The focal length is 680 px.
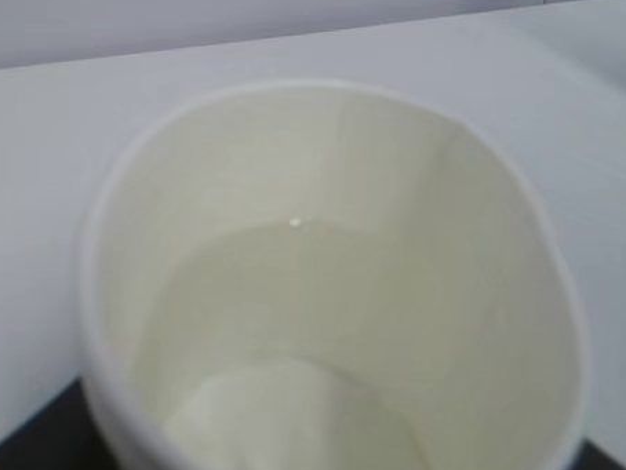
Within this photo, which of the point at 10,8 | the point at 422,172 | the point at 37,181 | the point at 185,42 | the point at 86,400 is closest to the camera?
the point at 86,400

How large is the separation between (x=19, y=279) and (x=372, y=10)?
0.272 m

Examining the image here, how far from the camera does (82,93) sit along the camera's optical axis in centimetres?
27.6

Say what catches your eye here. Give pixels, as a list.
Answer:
- cup (331, 324)

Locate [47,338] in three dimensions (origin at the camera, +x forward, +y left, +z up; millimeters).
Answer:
(171, 67, -26)

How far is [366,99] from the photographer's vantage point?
4.42 inches

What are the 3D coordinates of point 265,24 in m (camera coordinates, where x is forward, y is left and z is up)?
(0.354, 0.025, 0.112)

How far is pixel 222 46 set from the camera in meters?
0.333

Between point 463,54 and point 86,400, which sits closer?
point 86,400

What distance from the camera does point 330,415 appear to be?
14.4cm

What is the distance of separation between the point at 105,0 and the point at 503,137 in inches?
7.33

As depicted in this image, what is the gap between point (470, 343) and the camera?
4.50 inches

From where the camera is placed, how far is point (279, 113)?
0.110m

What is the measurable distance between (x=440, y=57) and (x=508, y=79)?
36mm

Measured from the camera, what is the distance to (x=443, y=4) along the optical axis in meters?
0.414

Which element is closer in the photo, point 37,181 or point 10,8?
point 37,181

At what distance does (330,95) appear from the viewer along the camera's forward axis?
11.1 centimetres
